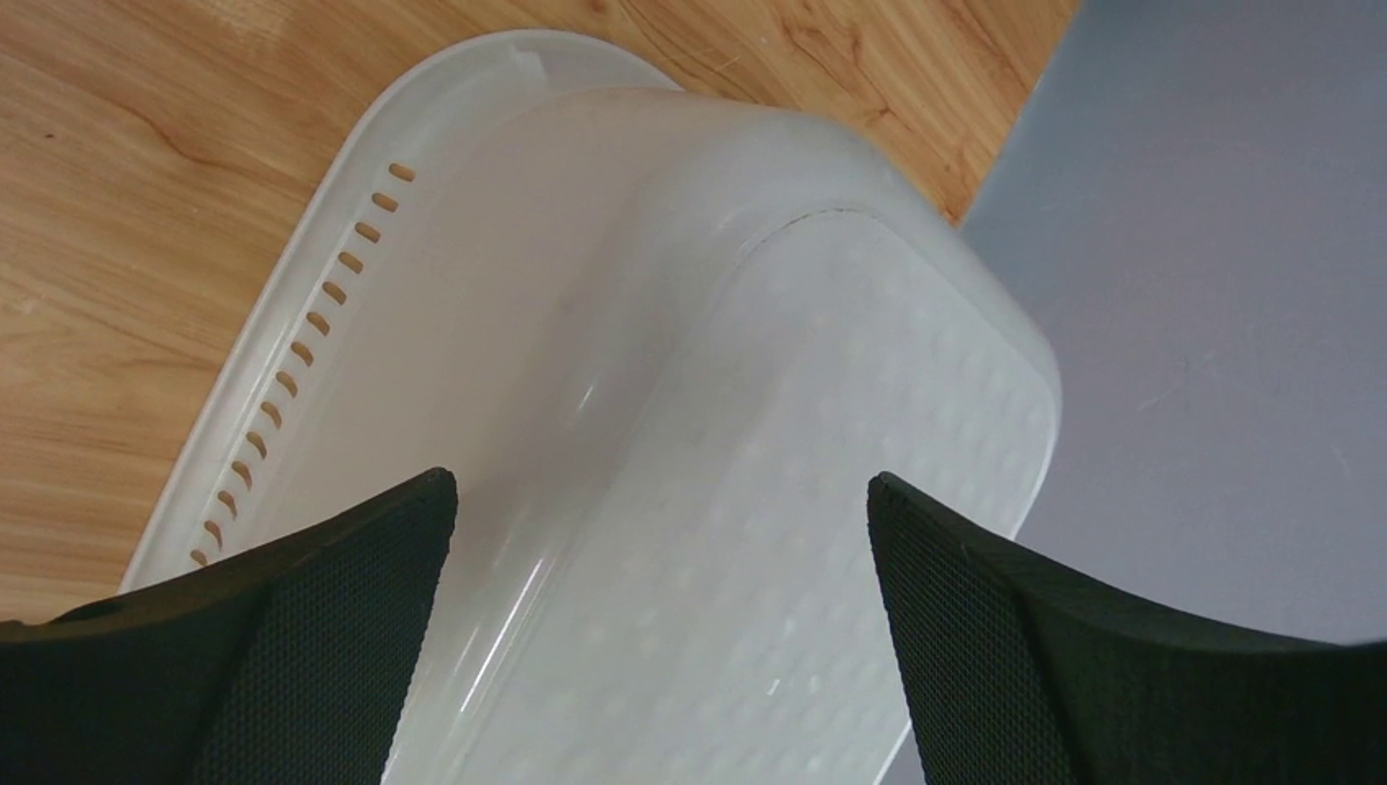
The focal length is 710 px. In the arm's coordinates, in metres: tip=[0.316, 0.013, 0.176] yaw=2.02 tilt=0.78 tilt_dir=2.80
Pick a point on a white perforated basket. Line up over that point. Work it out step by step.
White perforated basket: pixel (628, 303)
Spot straight below the gripper: (636, 464)
Offset right in the picture ≈ 0.005 m
Offset up in the picture ≈ 0.034 m
Picture right, in the arm's axes = (cos(yaw), sin(yaw)) = (cos(2.02), sin(2.02)) = (-0.434, 0.901)
Picture up, in the arm's axes = (-sin(yaw), cos(yaw)) = (-0.901, -0.434)
Move = offset right × picture right + offset up × picture up = 0.005 × (-0.434, 0.901) + 0.034 × (-0.901, -0.434) = (-0.033, -0.010) m
Target = tip + move = (0.316, 0.013) + (-0.033, -0.010) = (0.283, 0.003) m
Distance to move = √((-0.033)² + (-0.010)²) = 0.034 m
Lined up already (within 0.02 m)? 0.034 ≥ 0.02, so no
